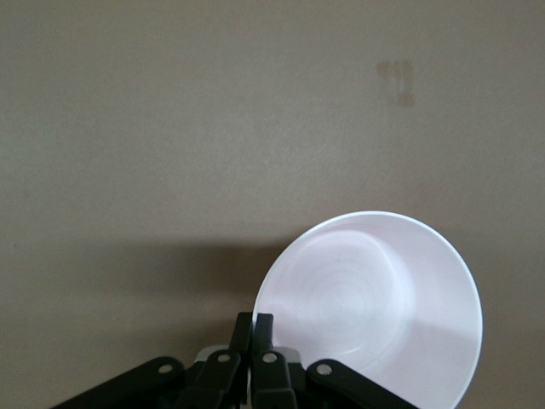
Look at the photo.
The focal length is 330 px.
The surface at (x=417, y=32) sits 205 millimetres from the camera.
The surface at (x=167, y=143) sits 200 millimetres from the camera.
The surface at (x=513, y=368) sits 209 millimetres from the camera.
